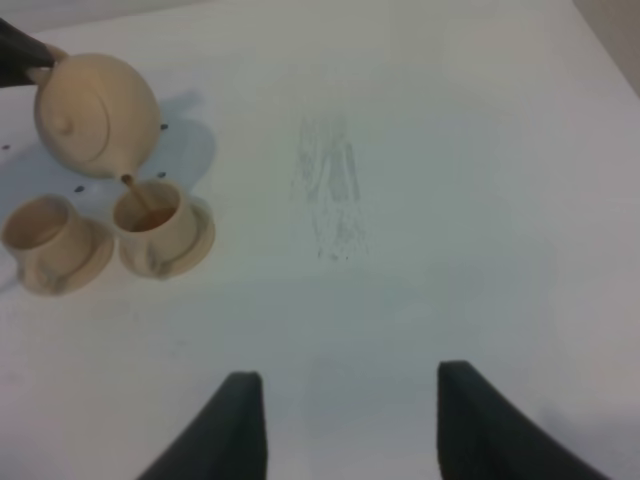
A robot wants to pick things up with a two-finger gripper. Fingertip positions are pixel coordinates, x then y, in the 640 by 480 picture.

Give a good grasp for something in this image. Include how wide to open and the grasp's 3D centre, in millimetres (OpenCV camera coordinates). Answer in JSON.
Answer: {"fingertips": [[108, 253], [208, 209]], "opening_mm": 80, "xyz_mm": [-123, -8, 463]}

